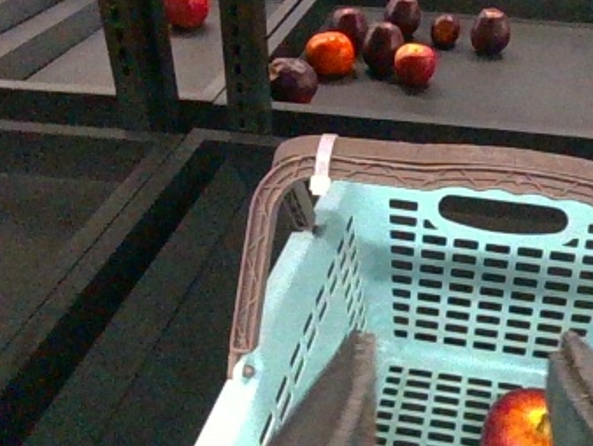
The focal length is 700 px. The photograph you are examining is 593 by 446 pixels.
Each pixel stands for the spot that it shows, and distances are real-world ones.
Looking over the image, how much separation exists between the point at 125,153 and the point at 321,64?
0.43 meters

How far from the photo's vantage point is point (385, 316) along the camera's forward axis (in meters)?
0.65

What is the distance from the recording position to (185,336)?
2.296ft

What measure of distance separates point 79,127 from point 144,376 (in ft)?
1.45

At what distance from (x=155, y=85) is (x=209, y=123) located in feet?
0.31

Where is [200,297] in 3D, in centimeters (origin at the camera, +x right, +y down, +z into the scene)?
(-9.6, 7.7, 74.8)

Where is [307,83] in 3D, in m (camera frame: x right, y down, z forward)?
(0.020, -0.220, 1.105)

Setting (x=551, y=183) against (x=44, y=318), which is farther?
(x=44, y=318)

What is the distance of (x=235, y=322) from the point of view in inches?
15.36

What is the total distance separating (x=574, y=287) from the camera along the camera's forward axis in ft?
1.89

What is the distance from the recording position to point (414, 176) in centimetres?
36.6

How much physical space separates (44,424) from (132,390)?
0.07 meters

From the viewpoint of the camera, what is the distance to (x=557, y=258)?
57.2cm

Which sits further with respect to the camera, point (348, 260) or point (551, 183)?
point (348, 260)

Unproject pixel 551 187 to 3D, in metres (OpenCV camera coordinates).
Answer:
(0.131, -0.018, 0.344)

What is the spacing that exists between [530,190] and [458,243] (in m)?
0.25

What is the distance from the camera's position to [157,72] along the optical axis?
0.93 meters

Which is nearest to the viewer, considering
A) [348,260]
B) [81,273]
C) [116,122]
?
[348,260]

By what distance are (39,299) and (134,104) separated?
0.35 m

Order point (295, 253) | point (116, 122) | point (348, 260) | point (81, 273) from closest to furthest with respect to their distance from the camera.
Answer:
point (295, 253) < point (348, 260) < point (81, 273) < point (116, 122)

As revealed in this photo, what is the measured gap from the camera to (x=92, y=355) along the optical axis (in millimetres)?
676

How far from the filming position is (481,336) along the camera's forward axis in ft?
2.07

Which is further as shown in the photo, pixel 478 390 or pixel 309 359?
pixel 478 390
